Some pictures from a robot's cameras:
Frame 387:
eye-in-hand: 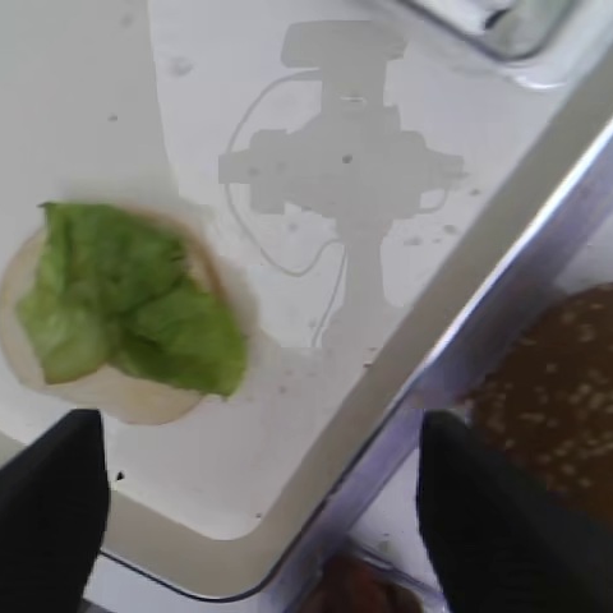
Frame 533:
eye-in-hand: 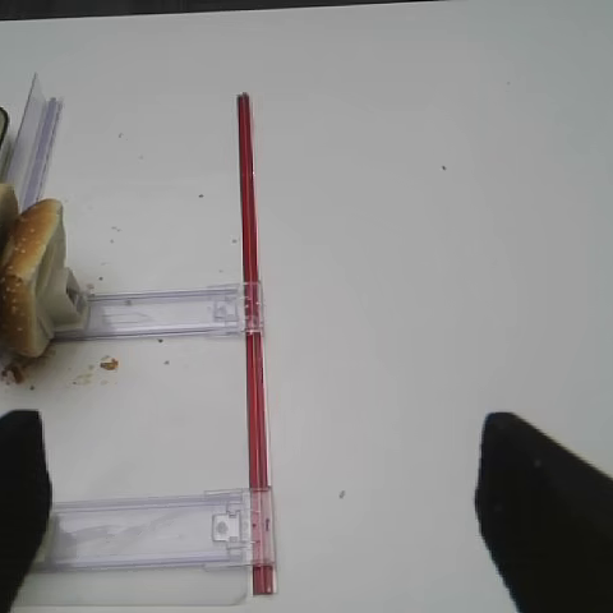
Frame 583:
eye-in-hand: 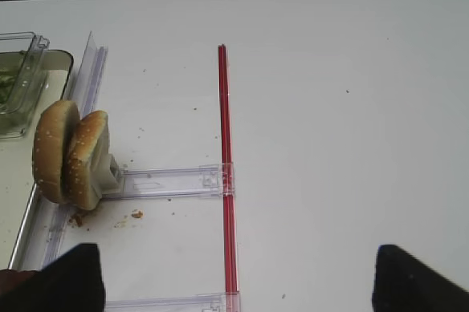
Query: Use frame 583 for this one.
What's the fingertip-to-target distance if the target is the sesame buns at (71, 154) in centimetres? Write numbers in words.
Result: Twenty-five centimetres
